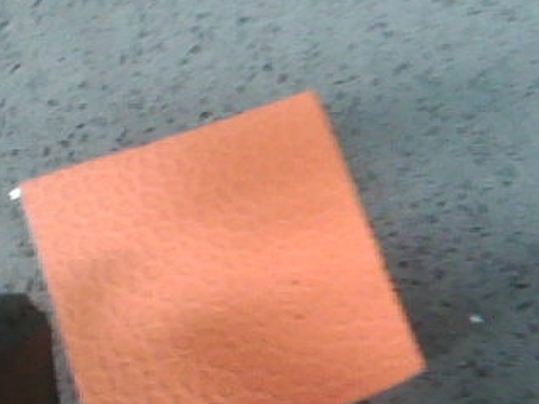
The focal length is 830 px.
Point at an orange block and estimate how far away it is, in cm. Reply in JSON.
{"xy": [221, 291], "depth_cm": 15.2}
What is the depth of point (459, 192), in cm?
22.6
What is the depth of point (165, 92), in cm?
22.9
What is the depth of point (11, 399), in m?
0.089
